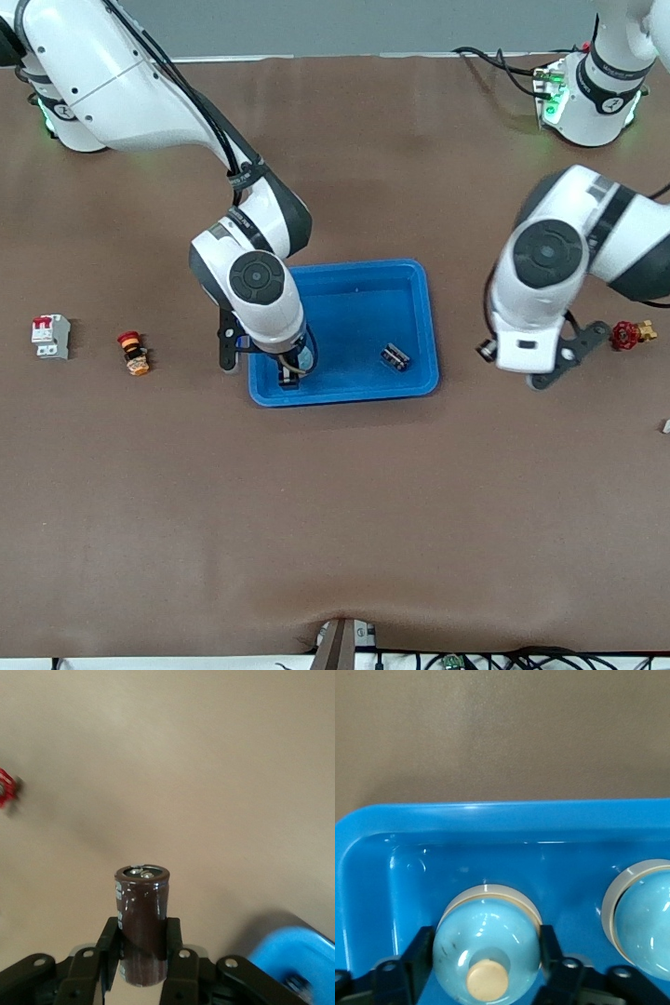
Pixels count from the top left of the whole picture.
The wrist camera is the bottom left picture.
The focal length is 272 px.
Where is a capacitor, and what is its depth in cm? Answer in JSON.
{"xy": [142, 925], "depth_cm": 14.1}
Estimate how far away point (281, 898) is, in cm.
28.8
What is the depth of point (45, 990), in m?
0.105
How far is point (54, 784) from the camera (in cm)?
32.6
